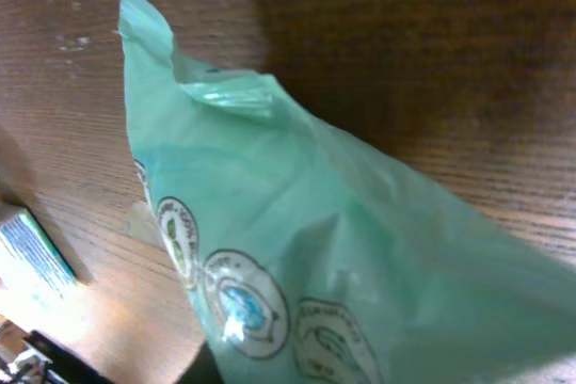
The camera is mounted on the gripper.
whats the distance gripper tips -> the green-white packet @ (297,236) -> About 4.2 centimetres.
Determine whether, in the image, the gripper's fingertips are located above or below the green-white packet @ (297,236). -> Below.
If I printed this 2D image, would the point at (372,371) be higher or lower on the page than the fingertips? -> Lower.
